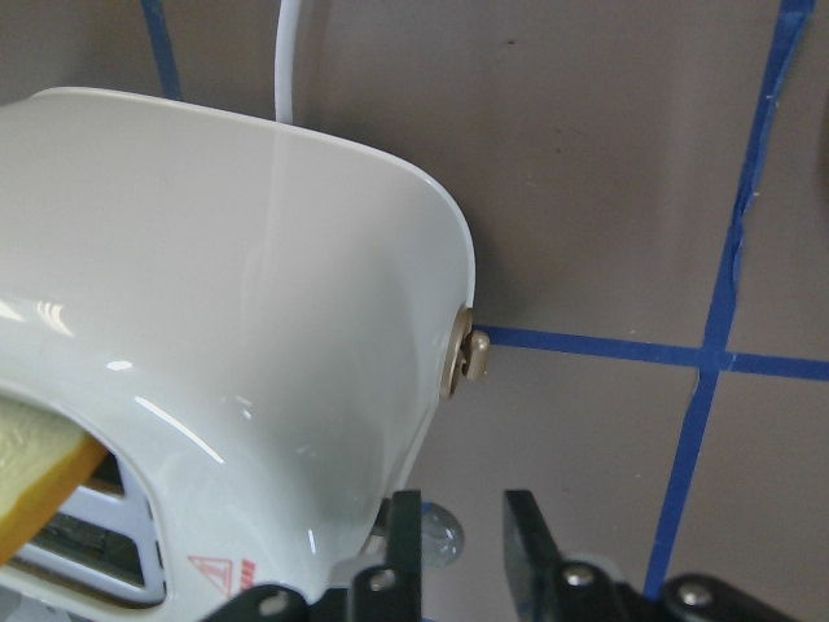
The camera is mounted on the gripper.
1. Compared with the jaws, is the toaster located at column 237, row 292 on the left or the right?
Left
